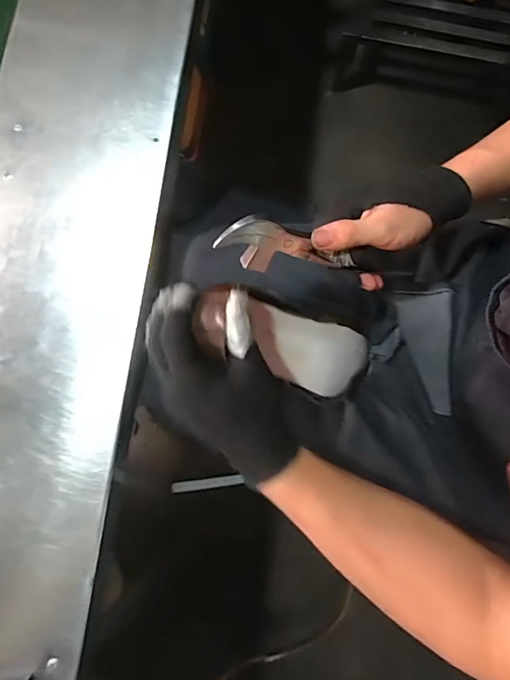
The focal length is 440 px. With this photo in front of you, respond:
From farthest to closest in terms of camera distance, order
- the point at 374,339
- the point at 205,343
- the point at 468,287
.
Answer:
the point at 374,339 > the point at 468,287 > the point at 205,343

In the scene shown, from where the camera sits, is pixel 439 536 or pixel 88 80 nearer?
pixel 439 536

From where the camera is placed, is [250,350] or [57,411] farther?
[57,411]

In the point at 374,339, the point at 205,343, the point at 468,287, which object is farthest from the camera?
the point at 374,339

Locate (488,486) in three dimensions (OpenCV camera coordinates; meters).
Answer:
(0.237, 0.134, 0.468)

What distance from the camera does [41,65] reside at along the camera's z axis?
50.5 centimetres

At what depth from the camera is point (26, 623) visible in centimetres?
50.7

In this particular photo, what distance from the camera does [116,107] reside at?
49.0cm

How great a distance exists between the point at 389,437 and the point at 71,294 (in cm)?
37.7

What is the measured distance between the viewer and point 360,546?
0.363 metres

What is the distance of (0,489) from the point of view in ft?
1.634

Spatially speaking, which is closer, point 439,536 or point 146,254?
point 439,536

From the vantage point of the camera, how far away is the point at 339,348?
475mm

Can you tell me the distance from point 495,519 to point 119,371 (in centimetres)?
42.9

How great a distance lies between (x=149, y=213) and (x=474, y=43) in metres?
0.929

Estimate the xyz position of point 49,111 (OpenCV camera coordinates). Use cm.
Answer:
(-24.8, -28.3, 49.6)

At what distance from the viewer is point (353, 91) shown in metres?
1.142

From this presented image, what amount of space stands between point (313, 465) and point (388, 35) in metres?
1.034

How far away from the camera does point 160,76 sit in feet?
1.573

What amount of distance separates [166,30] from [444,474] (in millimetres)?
600

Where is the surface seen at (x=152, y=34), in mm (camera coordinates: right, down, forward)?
(-128, -384, 478)

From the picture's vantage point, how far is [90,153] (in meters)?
0.487

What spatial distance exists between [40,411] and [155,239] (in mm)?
213
